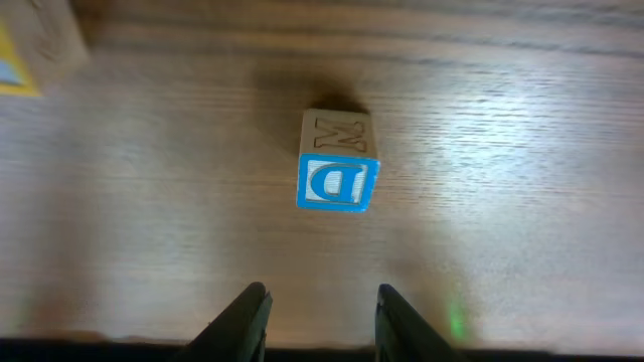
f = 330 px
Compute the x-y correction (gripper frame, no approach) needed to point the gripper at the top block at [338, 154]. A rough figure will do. 1cm to the right / 3cm up
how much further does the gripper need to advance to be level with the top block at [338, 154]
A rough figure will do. 4cm
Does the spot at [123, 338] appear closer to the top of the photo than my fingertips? no
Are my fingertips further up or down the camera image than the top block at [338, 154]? down
